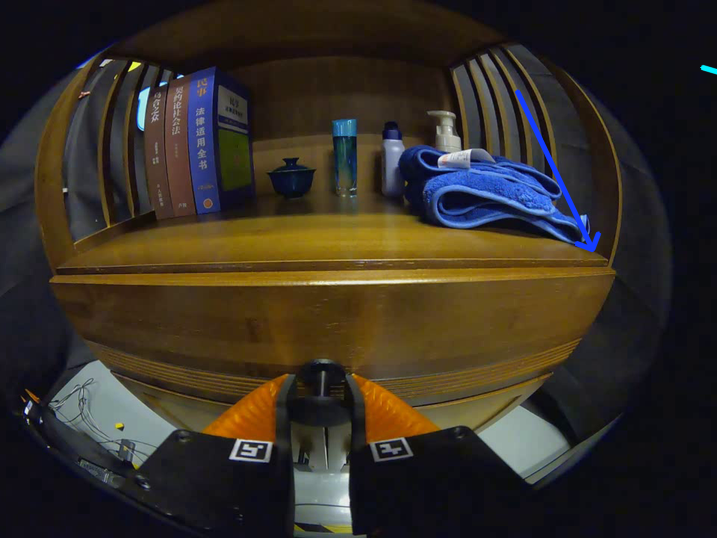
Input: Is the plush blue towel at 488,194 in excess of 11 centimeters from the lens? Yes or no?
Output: Yes.
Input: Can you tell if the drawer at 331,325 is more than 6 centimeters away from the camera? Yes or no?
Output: Yes.
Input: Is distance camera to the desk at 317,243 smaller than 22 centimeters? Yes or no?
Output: Yes.
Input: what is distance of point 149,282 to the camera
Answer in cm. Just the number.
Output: 9.9
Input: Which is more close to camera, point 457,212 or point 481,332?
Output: point 481,332
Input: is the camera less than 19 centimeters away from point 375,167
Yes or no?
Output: No.
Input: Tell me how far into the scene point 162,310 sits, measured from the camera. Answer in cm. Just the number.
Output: 10.3
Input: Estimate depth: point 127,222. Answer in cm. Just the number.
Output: 20.3
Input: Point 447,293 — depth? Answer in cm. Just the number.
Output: 11.4
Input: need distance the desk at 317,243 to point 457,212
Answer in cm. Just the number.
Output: 12.0
